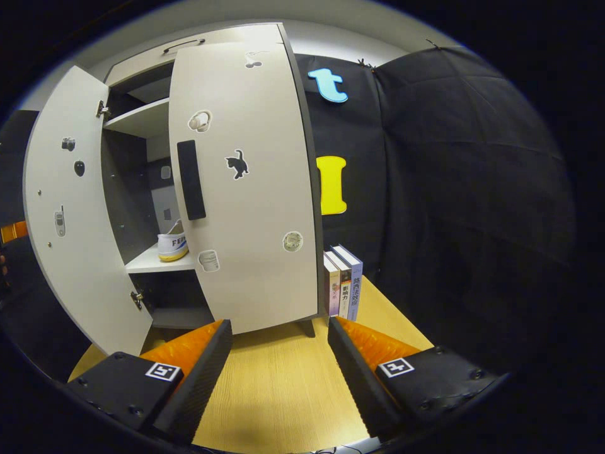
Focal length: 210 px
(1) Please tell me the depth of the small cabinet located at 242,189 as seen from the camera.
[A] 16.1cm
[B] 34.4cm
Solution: B
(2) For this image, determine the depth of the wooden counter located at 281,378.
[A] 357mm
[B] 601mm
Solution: A
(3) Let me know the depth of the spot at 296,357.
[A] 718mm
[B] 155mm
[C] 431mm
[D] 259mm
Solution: C
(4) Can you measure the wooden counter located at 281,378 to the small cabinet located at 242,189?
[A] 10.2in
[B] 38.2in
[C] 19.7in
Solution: C
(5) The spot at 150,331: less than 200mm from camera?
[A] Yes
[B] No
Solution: B
